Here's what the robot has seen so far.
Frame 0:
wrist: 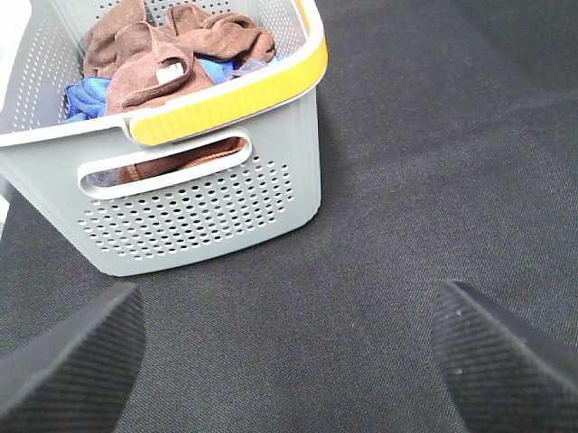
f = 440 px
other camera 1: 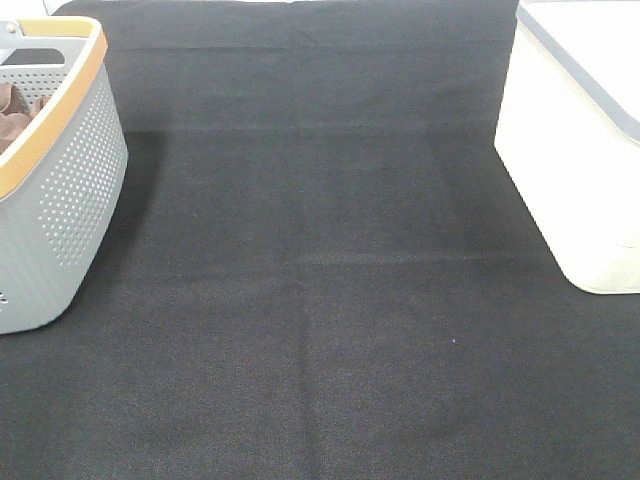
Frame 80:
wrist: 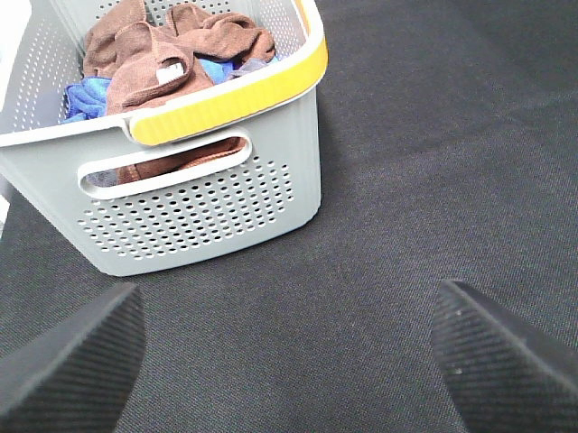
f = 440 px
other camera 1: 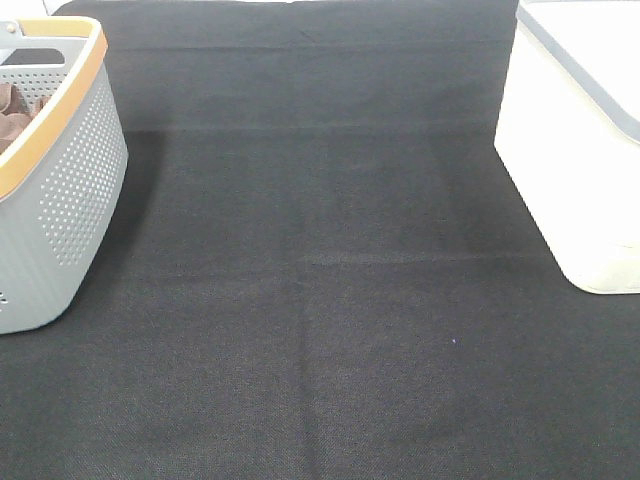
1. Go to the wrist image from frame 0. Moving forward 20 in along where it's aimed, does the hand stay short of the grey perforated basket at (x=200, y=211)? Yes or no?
No.
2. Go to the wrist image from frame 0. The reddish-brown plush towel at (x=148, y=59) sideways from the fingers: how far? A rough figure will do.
6 in to the left.
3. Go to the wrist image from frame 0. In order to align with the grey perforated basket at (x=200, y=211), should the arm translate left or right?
Left.
